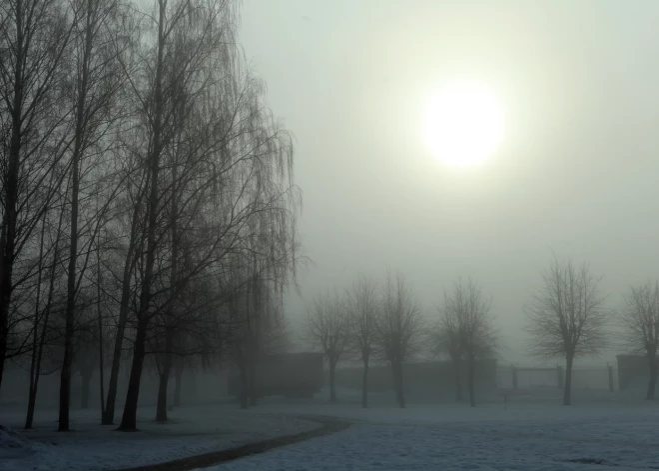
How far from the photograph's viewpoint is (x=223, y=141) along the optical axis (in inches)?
850

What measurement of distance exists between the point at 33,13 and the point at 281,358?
46.5 meters

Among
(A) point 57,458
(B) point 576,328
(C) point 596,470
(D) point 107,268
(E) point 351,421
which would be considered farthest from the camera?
(B) point 576,328

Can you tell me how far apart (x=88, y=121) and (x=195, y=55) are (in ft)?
14.5

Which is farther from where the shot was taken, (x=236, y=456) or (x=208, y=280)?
(x=208, y=280)

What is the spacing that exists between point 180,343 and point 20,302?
7.71m

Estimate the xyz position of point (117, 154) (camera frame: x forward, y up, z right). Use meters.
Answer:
(21.52, 2.63, -6.89)

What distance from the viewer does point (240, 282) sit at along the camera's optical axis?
2103 centimetres

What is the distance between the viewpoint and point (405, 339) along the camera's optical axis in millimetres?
52625

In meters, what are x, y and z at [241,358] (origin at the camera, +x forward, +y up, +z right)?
(47.81, -8.86, -6.38)

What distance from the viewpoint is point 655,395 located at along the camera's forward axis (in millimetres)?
52844

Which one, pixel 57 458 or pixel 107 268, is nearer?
pixel 57 458

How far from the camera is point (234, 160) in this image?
21.8 m

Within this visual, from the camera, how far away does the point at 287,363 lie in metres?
61.3

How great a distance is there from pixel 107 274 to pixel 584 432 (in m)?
17.5

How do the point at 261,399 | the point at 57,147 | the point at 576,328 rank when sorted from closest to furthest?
the point at 57,147 < the point at 576,328 < the point at 261,399

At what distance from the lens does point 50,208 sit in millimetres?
17828

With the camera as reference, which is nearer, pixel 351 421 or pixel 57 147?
pixel 57 147

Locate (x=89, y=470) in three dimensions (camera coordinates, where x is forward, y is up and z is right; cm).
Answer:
(1397, -495, -506)

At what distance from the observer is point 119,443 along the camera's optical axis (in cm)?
1833

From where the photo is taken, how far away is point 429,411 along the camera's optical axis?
42094 millimetres

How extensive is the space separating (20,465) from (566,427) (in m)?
18.1

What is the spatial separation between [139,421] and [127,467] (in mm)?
14674
